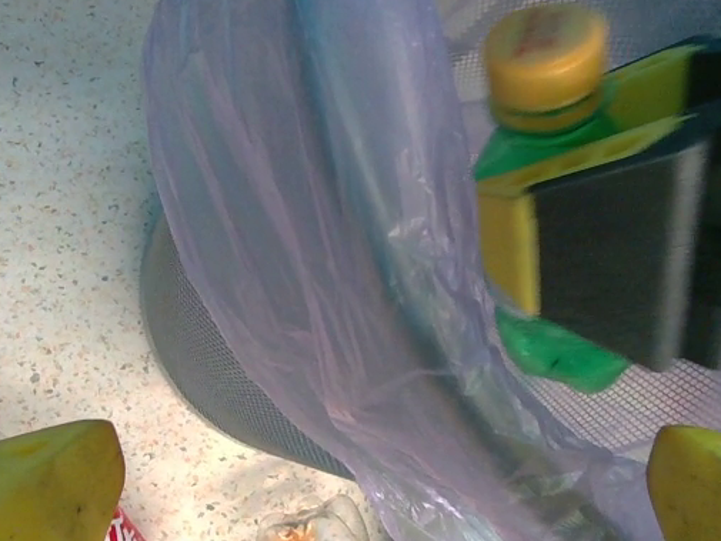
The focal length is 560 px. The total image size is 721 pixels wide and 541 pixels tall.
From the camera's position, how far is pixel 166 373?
32.4 centimetres

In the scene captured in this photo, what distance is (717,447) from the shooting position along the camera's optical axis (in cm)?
7.8

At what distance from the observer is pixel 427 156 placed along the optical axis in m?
0.079

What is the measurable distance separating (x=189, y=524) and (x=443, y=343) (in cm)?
28.6

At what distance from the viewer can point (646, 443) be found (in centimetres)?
22.8

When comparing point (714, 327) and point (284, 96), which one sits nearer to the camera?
point (284, 96)

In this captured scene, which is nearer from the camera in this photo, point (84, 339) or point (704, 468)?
point (704, 468)

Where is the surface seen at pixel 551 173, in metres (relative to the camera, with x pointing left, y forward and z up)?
(-0.046, 0.130, 0.023)

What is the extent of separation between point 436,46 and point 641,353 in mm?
96

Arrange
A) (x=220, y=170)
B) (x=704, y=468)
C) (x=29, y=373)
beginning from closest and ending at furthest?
(x=704, y=468), (x=220, y=170), (x=29, y=373)

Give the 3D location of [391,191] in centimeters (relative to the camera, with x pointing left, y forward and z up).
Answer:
(-0.5, 8.0, 1.1)

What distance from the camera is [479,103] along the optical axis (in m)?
0.323

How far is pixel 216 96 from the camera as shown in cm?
9.8

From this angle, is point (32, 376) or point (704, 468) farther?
point (32, 376)

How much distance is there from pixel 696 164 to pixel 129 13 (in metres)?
0.370

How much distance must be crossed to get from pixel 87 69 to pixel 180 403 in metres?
0.213

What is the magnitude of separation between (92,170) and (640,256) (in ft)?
1.015

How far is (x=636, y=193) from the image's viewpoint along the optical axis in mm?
117

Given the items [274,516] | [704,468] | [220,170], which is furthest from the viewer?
[274,516]

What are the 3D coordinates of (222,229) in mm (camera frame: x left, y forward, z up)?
(26, 107, 8)

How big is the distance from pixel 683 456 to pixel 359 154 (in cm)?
6.6

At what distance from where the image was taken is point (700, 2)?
0.765ft

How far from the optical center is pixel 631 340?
136mm
